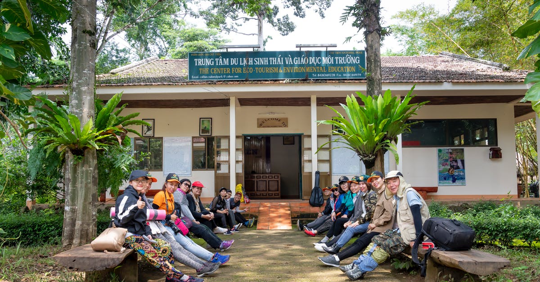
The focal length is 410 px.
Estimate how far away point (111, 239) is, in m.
4.31
